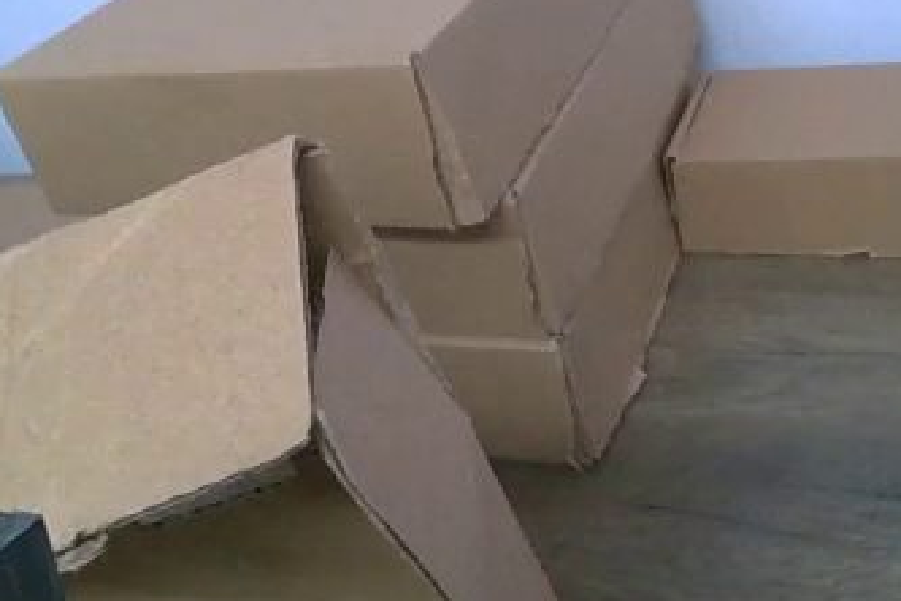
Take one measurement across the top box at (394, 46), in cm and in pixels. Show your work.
Physical size ≈ 24.8 cm
Edge pixels: (4, 106), (617, 13)
Size in the image = sqrt((617 - 4)^2 + (106 - 13)^2) = 620 px
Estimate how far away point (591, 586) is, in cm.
36.5
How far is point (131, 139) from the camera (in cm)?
37.8
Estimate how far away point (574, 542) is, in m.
0.382
